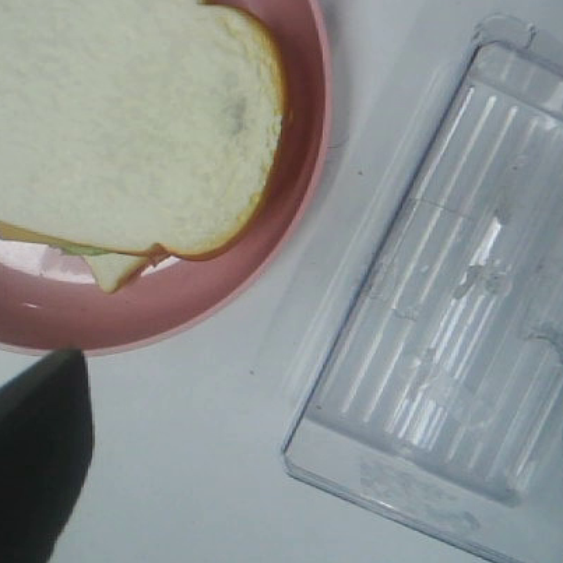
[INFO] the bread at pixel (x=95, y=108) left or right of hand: left
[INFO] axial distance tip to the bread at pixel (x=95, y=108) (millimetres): 149
